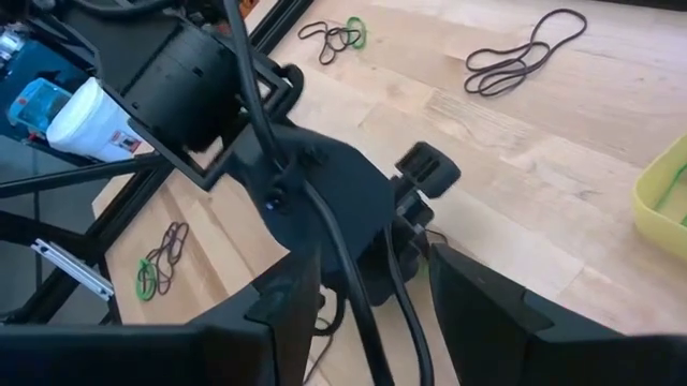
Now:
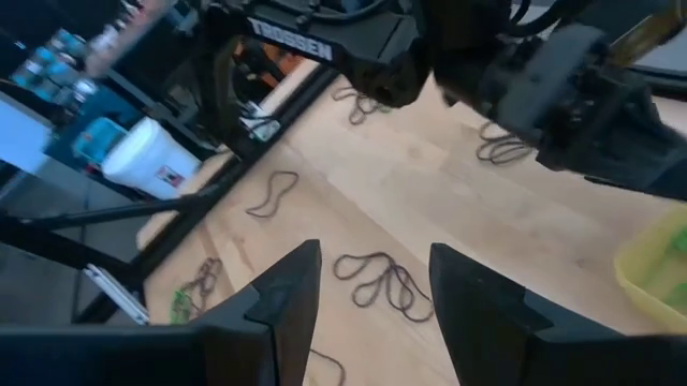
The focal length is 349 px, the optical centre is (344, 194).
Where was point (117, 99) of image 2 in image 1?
[52, 55]
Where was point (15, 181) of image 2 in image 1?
out of view
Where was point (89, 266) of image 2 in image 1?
[38, 241]
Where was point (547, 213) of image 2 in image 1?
[545, 146]
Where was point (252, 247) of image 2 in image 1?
[221, 205]
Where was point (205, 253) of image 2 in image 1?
[169, 217]
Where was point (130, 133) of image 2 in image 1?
[74, 96]
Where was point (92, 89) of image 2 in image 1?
[17, 44]
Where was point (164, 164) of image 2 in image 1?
[118, 129]
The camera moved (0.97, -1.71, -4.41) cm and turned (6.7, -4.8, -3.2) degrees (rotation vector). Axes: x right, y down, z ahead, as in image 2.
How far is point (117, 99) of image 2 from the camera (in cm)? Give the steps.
Same point in image 1: (52, 55)
Lens distortion: small
Corrected for the turn = (52, 55) rotated by (-6.7, 4.8, 3.2) degrees = (115, 94)
Shift in y = 94 − 99 = -5 px, too small to triangulate
Depth ≈ 232.5 cm
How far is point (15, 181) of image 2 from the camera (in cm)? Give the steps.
Same point in image 1: out of view, so can't triangulate
Depth ≈ 401.7 cm
